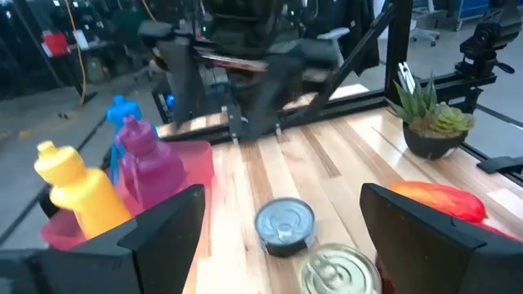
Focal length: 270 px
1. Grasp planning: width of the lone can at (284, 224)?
3.3 inches.
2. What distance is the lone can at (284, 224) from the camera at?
14.5 inches.
